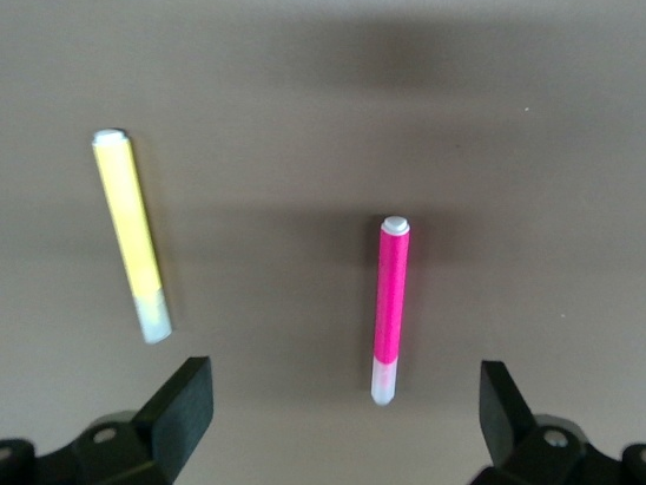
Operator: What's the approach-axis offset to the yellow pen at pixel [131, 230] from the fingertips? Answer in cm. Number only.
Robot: 9.8
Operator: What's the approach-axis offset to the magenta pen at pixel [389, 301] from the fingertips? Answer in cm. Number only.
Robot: 10.2
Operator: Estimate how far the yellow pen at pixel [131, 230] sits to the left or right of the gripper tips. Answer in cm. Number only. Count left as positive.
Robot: +12.9
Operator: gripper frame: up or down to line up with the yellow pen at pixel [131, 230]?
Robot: up
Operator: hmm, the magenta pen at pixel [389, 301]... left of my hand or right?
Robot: right
